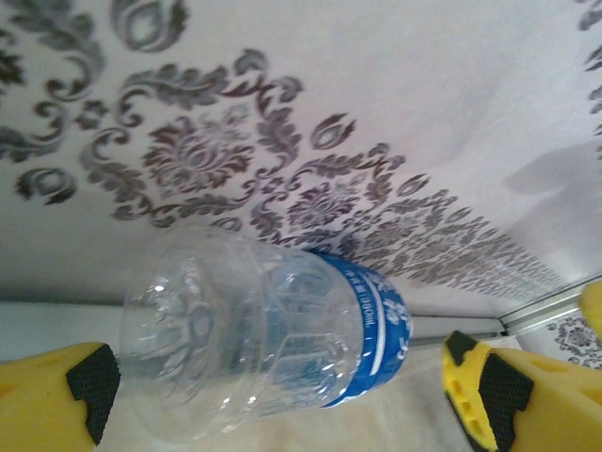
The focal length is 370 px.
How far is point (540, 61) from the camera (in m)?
0.116
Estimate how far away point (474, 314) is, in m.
0.520
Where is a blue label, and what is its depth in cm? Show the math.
Pixel: (388, 320)
Opposite edges: (363, 268), (370, 389)
Size in the image = √((370 - 363)² + (389 - 268)²) = 121 px
Real size ≈ 5.5 cm
Depth = focal length × real size / size in the image = 370 × 5.5 / 121 = 16.8 cm
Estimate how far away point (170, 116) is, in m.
0.092
